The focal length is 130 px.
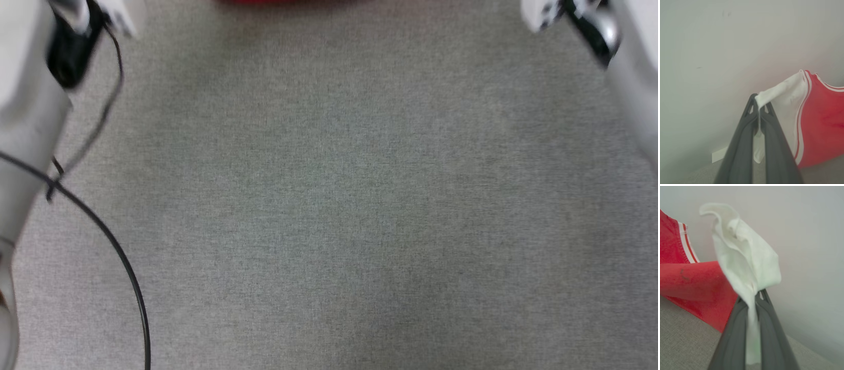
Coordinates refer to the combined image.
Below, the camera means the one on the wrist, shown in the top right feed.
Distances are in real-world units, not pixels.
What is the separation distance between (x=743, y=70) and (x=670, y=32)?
0.594ft

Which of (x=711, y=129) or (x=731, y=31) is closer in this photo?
(x=731, y=31)

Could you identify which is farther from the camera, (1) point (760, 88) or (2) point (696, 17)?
(1) point (760, 88)

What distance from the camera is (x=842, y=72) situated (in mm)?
401

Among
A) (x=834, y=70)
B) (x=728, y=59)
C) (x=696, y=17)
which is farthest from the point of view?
(x=834, y=70)

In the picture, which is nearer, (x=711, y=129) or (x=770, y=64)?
(x=770, y=64)

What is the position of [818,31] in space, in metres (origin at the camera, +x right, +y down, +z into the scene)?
(0.182, -0.166, 0.315)

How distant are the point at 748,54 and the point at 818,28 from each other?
0.20 metres

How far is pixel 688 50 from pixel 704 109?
0.588 ft

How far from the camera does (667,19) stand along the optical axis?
0.27m

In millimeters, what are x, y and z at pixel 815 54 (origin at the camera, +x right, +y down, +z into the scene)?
(189, -111, 351)

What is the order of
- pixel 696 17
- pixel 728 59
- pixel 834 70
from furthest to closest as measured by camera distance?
pixel 834 70 > pixel 728 59 > pixel 696 17

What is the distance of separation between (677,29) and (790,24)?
0.860ft

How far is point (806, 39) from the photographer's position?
0.32 meters

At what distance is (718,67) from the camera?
1.099 feet

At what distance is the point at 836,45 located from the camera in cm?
34.2

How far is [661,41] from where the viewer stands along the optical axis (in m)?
0.29

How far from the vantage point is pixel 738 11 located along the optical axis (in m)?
0.27

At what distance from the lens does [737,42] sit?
306mm

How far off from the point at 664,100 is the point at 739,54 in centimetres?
24.7

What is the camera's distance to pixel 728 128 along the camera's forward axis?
17.97 inches

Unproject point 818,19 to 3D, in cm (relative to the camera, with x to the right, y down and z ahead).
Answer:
(17.1, -19.0, 29.8)

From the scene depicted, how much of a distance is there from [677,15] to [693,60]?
3.88 inches
